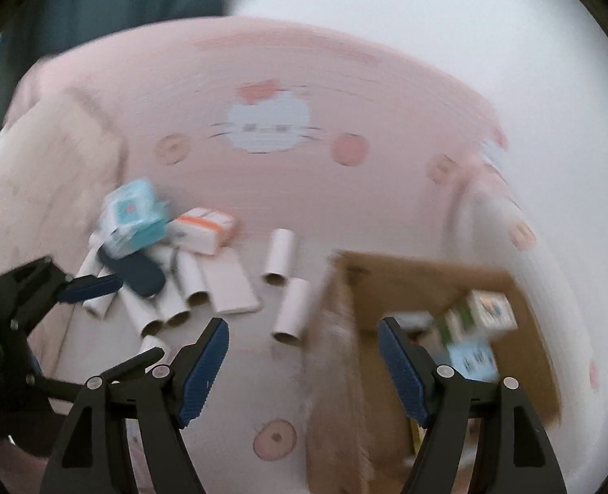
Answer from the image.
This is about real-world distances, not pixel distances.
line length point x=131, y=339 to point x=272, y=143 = 16.2in
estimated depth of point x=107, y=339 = 11.5in
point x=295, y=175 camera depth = 17.8in
